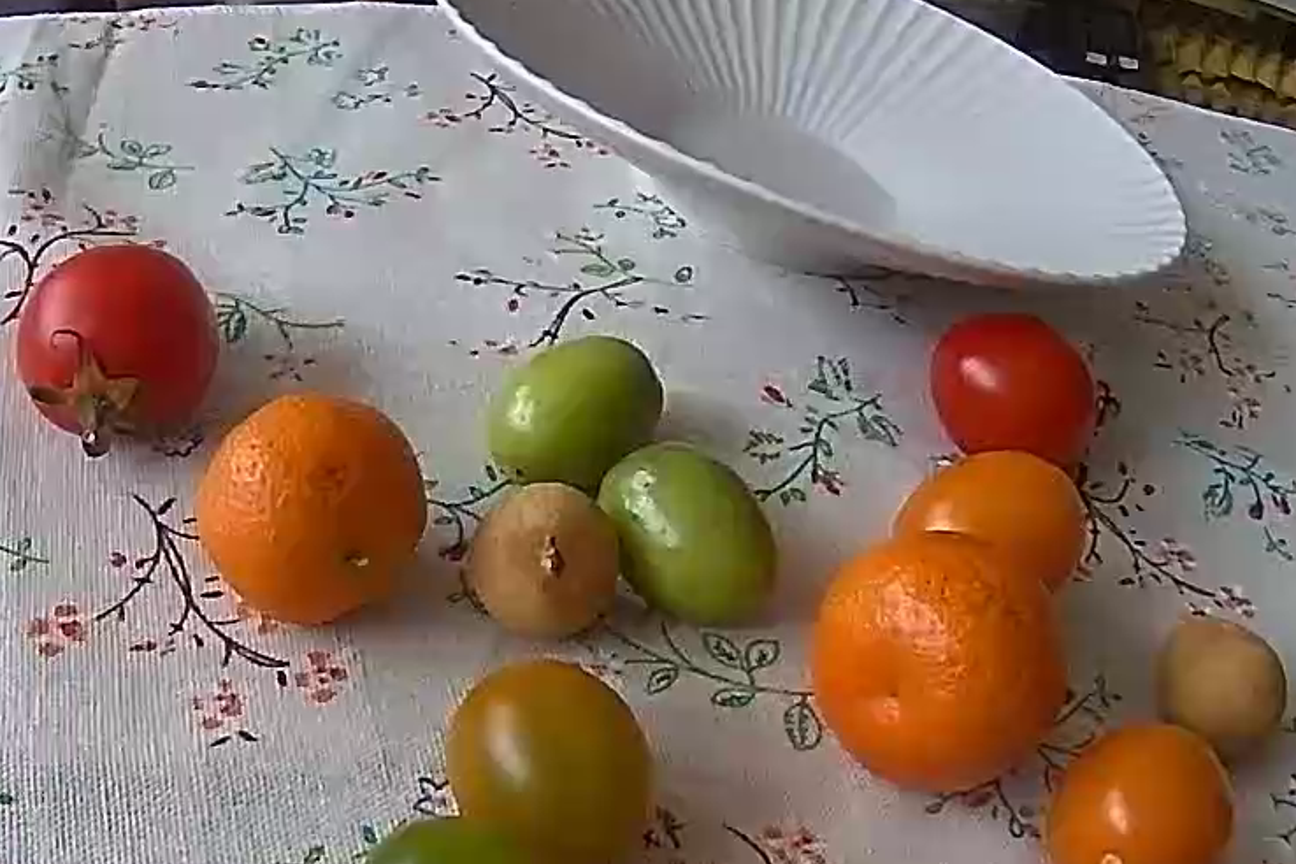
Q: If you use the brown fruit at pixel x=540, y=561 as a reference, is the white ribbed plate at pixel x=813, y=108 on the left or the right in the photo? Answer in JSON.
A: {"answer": "right"}
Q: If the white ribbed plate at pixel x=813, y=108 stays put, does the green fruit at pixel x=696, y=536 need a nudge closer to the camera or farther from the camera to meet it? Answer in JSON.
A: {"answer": "farther"}
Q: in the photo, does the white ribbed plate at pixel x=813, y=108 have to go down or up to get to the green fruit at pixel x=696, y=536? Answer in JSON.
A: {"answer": "down"}
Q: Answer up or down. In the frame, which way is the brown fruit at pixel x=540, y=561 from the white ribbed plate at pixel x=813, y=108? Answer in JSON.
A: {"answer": "down"}
